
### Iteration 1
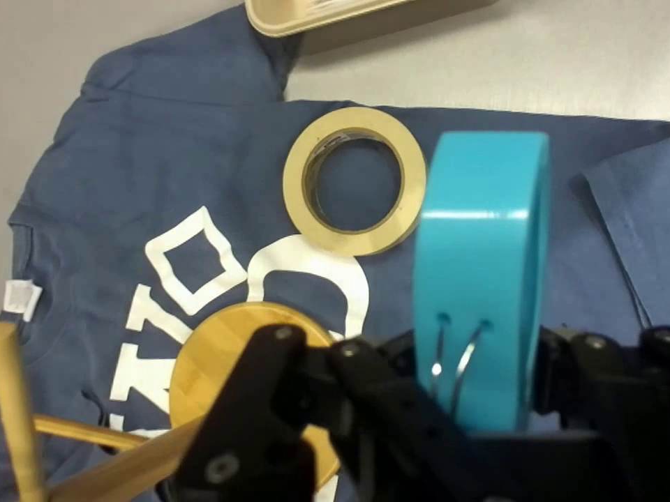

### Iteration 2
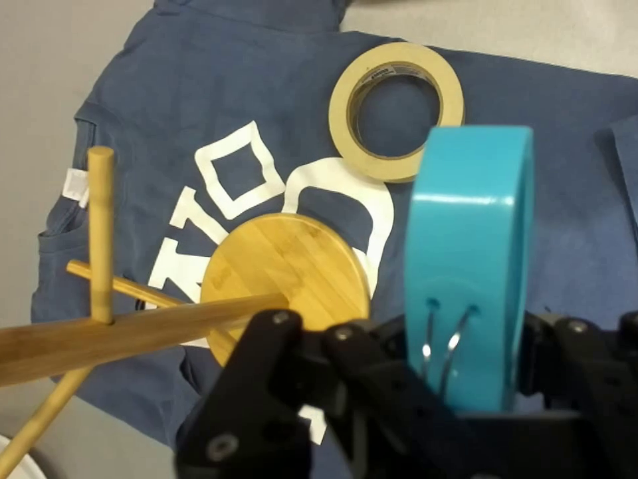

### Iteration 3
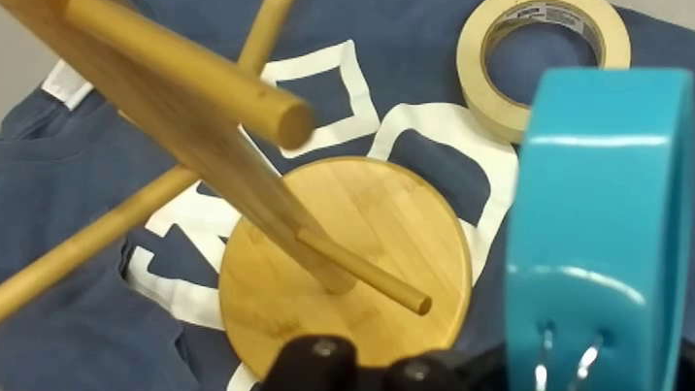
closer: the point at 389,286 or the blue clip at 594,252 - the blue clip at 594,252
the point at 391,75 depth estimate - 494 mm
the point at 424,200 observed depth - 443 mm
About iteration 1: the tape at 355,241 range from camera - 376 mm
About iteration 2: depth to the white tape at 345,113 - 407 mm
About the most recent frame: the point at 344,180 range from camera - 459 mm
